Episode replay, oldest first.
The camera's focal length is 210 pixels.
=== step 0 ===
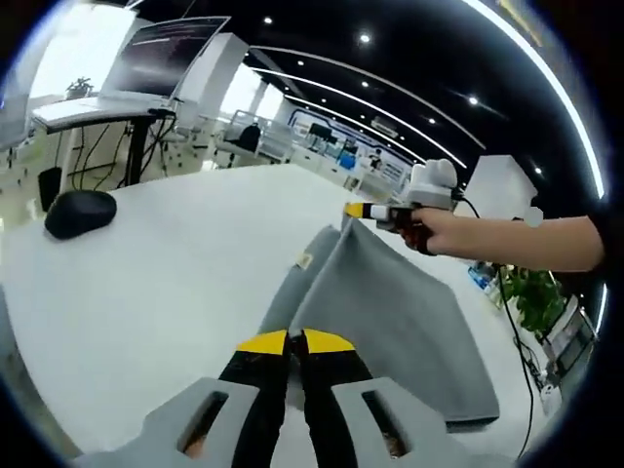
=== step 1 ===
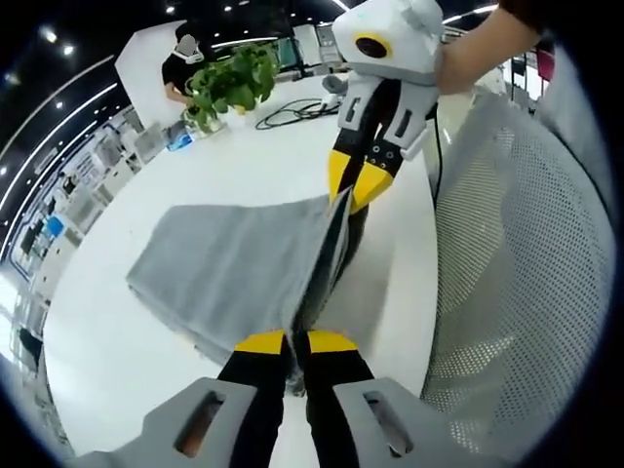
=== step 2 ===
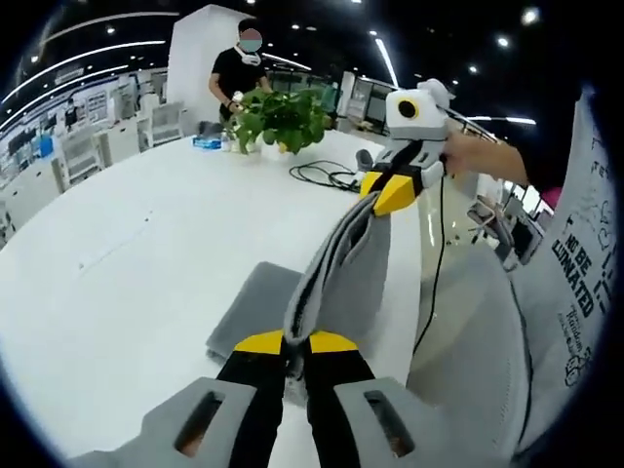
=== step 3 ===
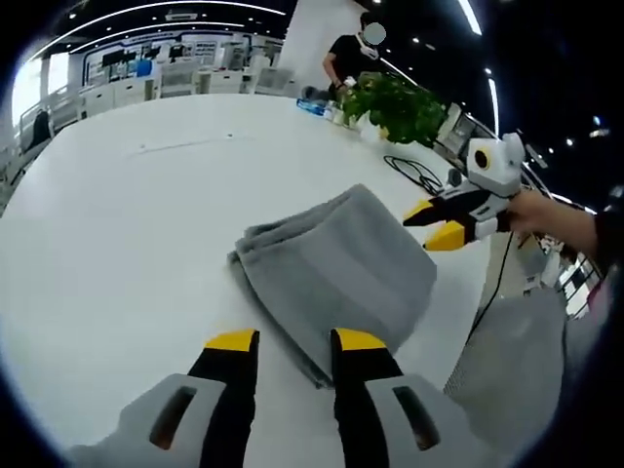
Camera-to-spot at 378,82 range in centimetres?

53.3 centimeters

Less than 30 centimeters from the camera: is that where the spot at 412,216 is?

yes

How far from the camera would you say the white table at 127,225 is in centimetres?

18.4 centimeters

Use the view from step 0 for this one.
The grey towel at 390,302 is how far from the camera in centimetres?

26.0 centimeters

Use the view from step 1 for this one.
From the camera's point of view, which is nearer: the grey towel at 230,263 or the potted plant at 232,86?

the grey towel

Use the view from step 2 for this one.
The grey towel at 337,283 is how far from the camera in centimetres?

14.5 centimeters

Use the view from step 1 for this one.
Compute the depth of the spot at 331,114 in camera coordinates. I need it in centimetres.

52.4 centimeters

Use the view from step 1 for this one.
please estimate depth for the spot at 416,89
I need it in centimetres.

11.3 centimeters

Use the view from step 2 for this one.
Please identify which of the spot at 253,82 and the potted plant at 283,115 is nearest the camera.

the potted plant at 283,115

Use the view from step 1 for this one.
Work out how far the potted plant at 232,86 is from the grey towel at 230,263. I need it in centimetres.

58.1 centimeters

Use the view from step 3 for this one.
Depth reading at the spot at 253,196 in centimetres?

28.5 centimeters

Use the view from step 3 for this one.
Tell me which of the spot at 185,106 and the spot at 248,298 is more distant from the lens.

the spot at 185,106

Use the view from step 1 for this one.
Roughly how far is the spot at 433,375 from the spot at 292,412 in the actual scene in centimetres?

12.3 centimeters

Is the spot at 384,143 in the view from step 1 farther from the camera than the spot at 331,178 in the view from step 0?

no

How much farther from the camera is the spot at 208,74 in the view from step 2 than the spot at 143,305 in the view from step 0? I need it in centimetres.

180.9 centimeters

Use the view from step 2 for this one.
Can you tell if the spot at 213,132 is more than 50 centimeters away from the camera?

yes

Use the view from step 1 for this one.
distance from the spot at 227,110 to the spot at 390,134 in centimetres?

60.2 centimeters

